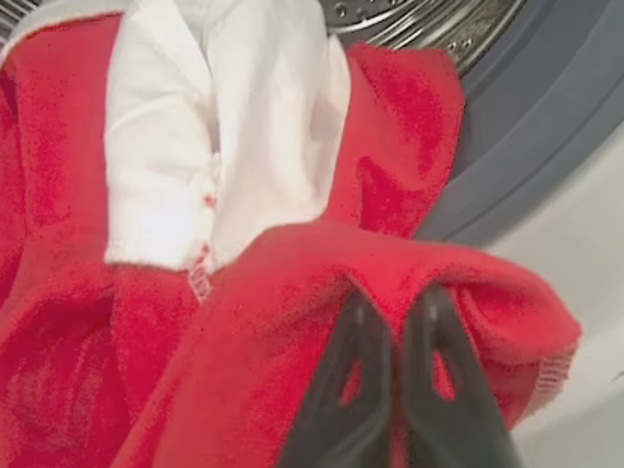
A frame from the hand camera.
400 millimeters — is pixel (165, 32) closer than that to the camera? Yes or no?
Yes

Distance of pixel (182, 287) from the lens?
182 millimeters, roughly.

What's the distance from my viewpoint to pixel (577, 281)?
243 millimeters, roughly.

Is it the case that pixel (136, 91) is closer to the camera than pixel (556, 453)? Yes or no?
Yes

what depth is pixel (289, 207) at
202 millimeters from the camera.

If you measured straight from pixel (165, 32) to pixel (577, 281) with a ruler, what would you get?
I get 153 millimeters.

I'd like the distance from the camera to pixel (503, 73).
Estimated at 222 millimeters.

